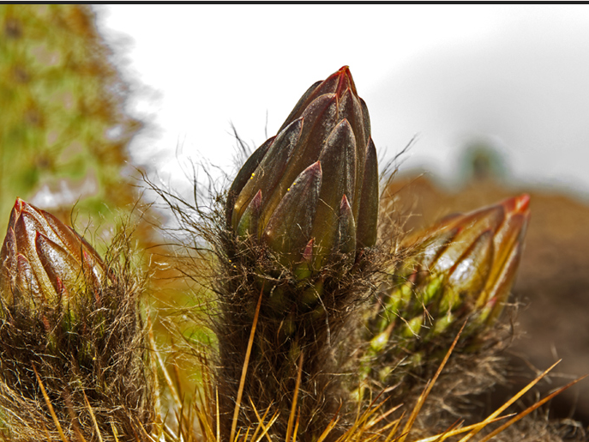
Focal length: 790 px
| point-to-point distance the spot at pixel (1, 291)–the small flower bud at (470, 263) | 0.099 m. |
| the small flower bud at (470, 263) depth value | 0.177 m. |
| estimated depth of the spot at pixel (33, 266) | 0.138 m. |
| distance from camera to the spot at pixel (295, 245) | 0.136 m. |
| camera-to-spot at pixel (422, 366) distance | 0.180 m. |
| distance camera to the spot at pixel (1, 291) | 0.139 m. |
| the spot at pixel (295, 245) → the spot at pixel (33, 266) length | 0.046 m. |
